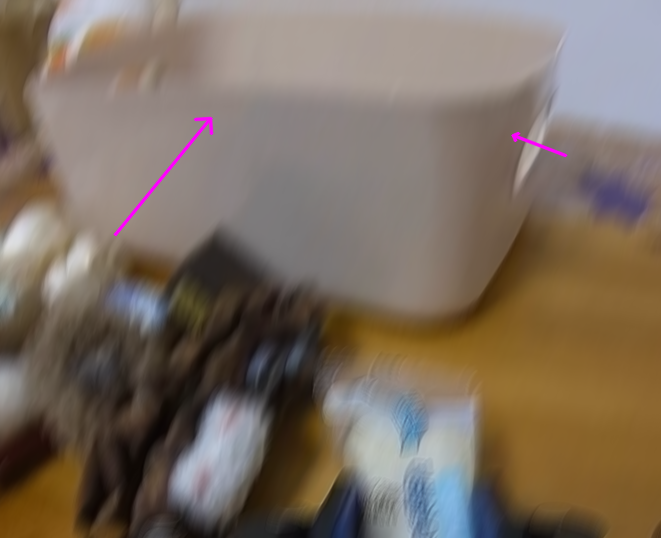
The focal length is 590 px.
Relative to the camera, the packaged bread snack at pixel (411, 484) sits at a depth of 124 millimetres.
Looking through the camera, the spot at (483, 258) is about 262 millimetres away.
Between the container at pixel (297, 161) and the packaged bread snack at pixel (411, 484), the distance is 153 millimetres.
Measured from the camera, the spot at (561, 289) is 300 millimetres away.
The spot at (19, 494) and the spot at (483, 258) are 232 millimetres apart.
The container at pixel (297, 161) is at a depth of 242 millimetres.
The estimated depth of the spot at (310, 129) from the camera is 229 millimetres.
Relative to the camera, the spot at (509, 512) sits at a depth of 102 millimetres.
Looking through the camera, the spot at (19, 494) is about 213 millimetres away.
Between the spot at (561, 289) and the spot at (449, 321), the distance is 70 millimetres.
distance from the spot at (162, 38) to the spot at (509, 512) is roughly 432 millimetres
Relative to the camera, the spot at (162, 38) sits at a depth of 426 millimetres.
